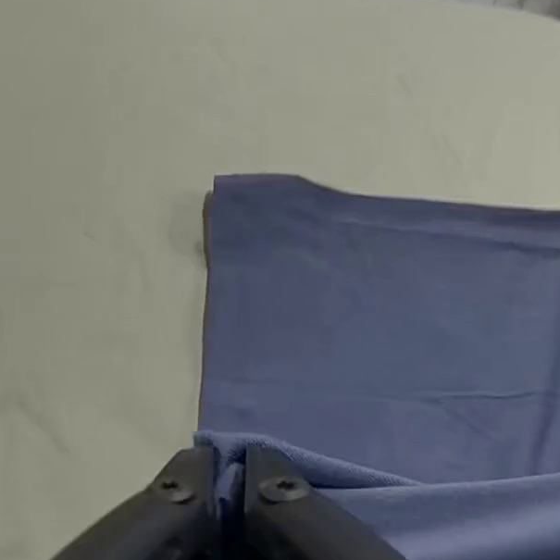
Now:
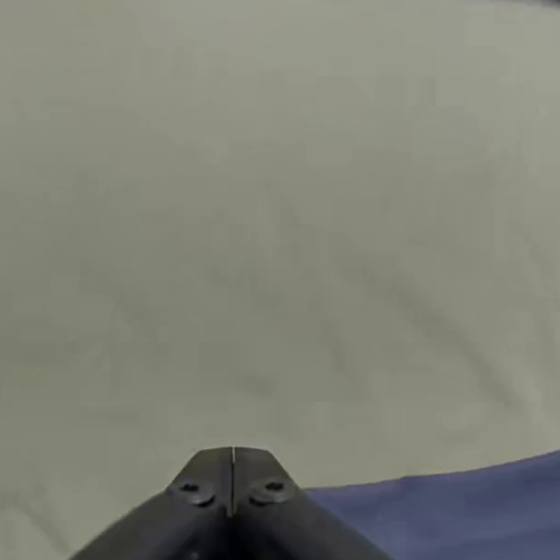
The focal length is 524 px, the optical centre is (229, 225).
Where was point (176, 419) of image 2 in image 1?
[159, 342]
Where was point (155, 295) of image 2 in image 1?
[147, 242]
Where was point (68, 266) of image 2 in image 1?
[73, 214]
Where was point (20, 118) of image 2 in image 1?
[33, 86]
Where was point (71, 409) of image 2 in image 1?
[70, 330]
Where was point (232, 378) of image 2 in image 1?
[209, 312]
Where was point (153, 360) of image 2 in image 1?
[142, 294]
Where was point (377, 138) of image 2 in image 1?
[355, 124]
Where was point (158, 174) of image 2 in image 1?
[156, 142]
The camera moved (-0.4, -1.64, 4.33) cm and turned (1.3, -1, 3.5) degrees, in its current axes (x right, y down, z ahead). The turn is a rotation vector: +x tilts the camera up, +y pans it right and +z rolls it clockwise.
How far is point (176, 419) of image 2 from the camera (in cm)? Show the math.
Match in image 1: (159, 342)
Lens distortion: too large to triangulate
Depth ≈ 21.4 cm
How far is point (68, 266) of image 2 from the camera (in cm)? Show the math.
Match in image 1: (73, 214)
Lens distortion: small
Without the rotation = (73, 214) rotated by (-1.3, 1, -3.5) degrees = (83, 235)
Disparity in y = 235 − 266 = -31 px
Pixels from centre = 235 − 225 = 10 px
Depth = (focal length × move down − pixels from centre × move ahead) ÷ disparity = (524 × (-1.64) − 10 × 4.33) ÷ (-31) = (-859.36 − 43.3) ÷ (-31) = -902.66 ÷ (-31) = 29.1 cm
